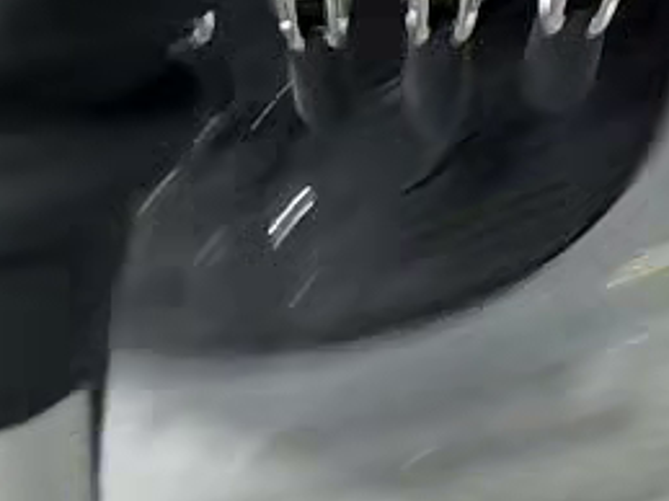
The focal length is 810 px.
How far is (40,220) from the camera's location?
0.171ft

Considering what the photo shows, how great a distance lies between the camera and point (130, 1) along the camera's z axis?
0.169 feet

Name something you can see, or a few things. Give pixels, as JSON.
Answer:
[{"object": "dark door glass", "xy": [404, 215]}]

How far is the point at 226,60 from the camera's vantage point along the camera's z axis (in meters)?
0.318

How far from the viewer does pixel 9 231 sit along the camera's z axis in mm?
51

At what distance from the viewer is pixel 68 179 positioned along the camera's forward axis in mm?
52

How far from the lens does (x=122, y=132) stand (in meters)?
0.054

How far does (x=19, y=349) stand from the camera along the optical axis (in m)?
0.056
